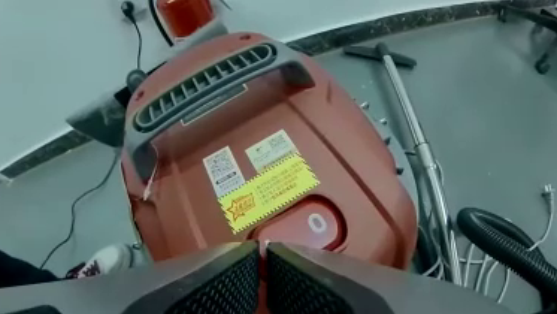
Q1. The yellow sticker at (285, 180) — how long is it in cm? Roughly is fine. Just the number.
A1. 6

Q2. What is the distance between the camera and the yellow sticker at (285, 180) in cm? Roughly is fine. Just the number.
A2. 14

Q3. Is the width of the yellow sticker at (285, 180) above 1 centimetre? Reply YES or NO.
A3. YES.

